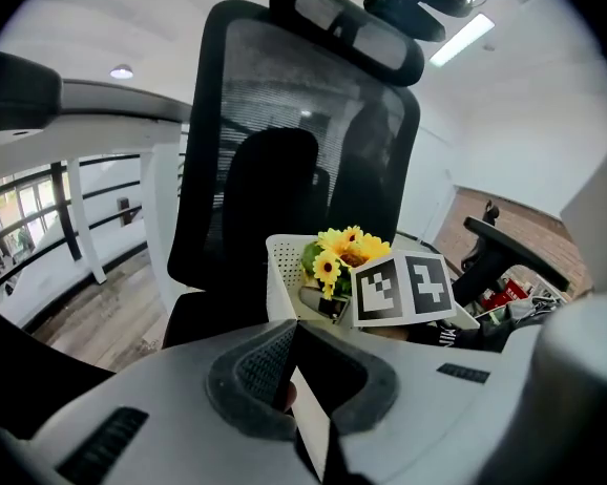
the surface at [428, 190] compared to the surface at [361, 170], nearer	The surface at [361, 170]
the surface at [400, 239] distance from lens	288 cm
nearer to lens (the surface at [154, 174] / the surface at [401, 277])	The surface at [401, 277]
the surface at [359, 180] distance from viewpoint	30 cm
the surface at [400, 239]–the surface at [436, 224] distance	103 cm
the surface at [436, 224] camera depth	290 cm
